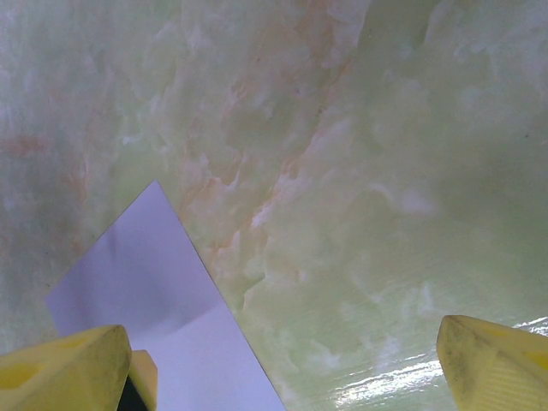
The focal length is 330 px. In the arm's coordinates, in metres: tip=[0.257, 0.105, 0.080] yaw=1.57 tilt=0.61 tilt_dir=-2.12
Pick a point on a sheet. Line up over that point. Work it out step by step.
Sheet: pixel (155, 274)
Where the gripper would land: (359, 266)
Offset right in the image ~ -0.137 m
Offset up in the image ~ -0.023 m
Image right, in the arm's axes = (cos(yaw), sin(yaw)) = (cos(1.57), sin(1.57)) = (0.001, 1.000)
Image up, in the arm's axes = (-sin(yaw), cos(yaw)) = (-1.000, 0.001)
Move = offset right * image right + offset up * image up = -0.137 * (0.001, 1.000) + (-0.023) * (-1.000, 0.001) = (0.023, -0.137) m
Target = tip + move = (0.257, 0.105) + (0.023, -0.137) = (0.280, -0.032) m
Distance to move = sqrt(0.023**2 + (-0.137)**2) = 0.139 m
Lined up before the move (within 0.02 m)? 0.139 >= 0.02, so no
